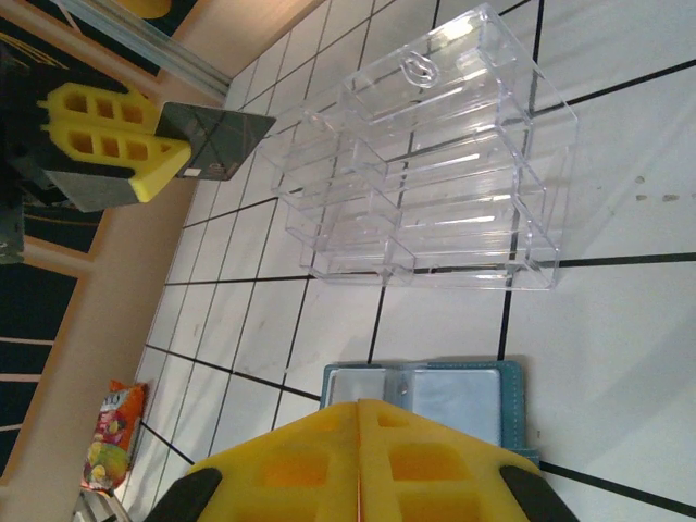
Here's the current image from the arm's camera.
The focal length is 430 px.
Prompt: Guess how far the dark card at (x=219, y=140) is from the lens. Measure in millimeters. Number only.
Response: 229

Prompt: Guess how far the point at (x=111, y=476) is from the lens. Measure in millimeters. Number only.
Response: 538

Prompt: Guess how far the point at (x=234, y=268) is from the lens. Measure in millimeters. Number only.
Response: 524

Prompt: Guess how far the point at (x=382, y=446) is from the lens. Measure in millimeters. Number only.
Response: 70

Prompt: Guess how far the point at (x=561, y=57) is from the lens. Measure in millimeters. Number only.
Response: 264

Prompt: Guess how far the point at (x=119, y=327) is from the lens. Measure in millimeters. Number only.
Response: 716

Prompt: Quick one: depth of the point at (x=143, y=431) in millimeters? Number only.
Response: 573

Prompt: Checking: how far is the point at (x=49, y=234) from my camera right now in millimeters? Number only.
Response: 671

